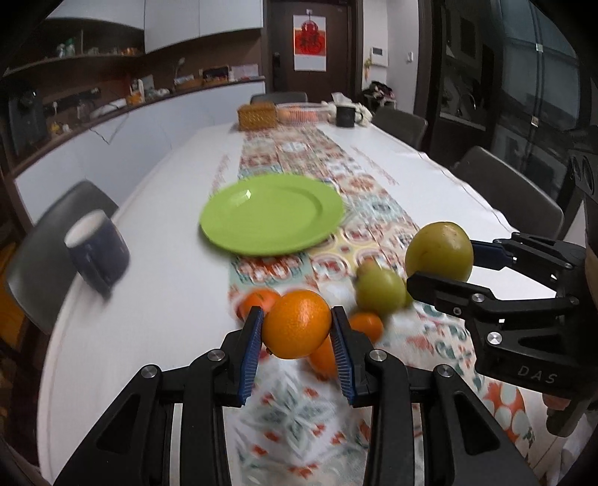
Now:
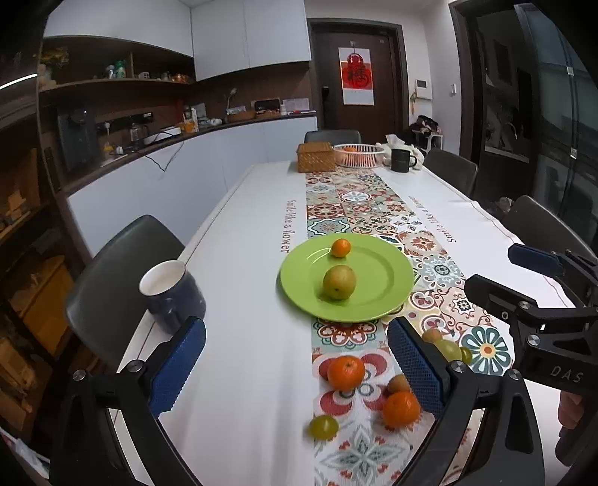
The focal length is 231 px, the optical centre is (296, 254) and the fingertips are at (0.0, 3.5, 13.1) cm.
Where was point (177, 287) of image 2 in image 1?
[97, 235]
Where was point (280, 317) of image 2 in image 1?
[198, 259]
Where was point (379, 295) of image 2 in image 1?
[305, 227]
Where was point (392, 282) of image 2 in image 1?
[320, 214]
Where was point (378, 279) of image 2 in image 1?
[304, 213]
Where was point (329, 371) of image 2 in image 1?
[242, 306]
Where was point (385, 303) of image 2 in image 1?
[310, 233]
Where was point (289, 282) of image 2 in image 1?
[208, 223]
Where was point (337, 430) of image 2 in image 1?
[256, 378]
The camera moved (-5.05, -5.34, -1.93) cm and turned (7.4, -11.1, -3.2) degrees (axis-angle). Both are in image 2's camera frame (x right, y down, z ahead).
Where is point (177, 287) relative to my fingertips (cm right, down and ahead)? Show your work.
Same point in image 1: (97, 235)
Lens distortion: too large to triangulate
Depth by eye ≈ 27.4 cm
Right of the camera ≈ -15.7 cm
Down from the camera ≈ 4.3 cm
Offset = (right, down, depth) − fingertips = (-15.7, 4.3, 27.4) − (0.0, 3.5, 13.1) = (-15.7, 0.8, 14.3) cm
Between the fingers? no
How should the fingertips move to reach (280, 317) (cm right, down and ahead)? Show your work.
Same point in image 1: (198, 259)
Lens distortion: too large to triangulate
Depth by eye ≈ 32.4 cm
Right of the camera ≈ -2.4 cm
Down from the camera ≈ 9.2 cm
Offset = (right, down, depth) − fingertips = (-2.4, 9.2, 32.4) − (0.0, 3.5, 13.1) = (-2.4, 5.7, 19.3) cm
Between the fingers? no
